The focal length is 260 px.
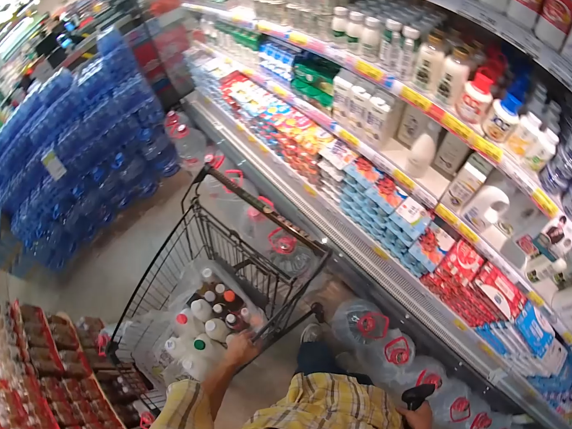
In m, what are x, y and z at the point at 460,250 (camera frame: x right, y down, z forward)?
(0.606, 0.140, 0.750)

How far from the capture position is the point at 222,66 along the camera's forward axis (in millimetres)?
1239

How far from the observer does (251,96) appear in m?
1.190

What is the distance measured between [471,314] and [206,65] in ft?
5.928

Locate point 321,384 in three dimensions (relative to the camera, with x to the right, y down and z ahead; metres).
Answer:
(0.077, 0.414, 0.521)

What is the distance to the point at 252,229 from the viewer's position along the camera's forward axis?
121.3 cm

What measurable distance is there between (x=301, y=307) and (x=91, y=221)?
5.401 feet

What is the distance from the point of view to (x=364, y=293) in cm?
120.6

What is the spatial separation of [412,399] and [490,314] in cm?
51.6

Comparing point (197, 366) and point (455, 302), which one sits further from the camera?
point (455, 302)

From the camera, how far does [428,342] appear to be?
1017 mm

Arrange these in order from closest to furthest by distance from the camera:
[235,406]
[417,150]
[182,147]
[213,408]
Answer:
[213,408] < [417,150] < [235,406] < [182,147]

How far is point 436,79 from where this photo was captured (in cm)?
48.8

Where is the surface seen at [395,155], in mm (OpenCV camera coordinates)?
(387, -207, 836)

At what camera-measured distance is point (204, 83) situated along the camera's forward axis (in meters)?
1.443

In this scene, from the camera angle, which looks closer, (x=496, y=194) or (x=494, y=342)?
(x=496, y=194)

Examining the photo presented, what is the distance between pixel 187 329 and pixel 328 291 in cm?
81.5

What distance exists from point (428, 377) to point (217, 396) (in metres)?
0.882

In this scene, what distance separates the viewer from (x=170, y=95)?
181.4 cm

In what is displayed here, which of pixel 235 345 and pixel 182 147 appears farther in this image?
pixel 182 147

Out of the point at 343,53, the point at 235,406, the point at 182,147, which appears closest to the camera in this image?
the point at 343,53

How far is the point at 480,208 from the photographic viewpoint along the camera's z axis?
61.7 centimetres

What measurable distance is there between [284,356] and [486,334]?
0.996 meters
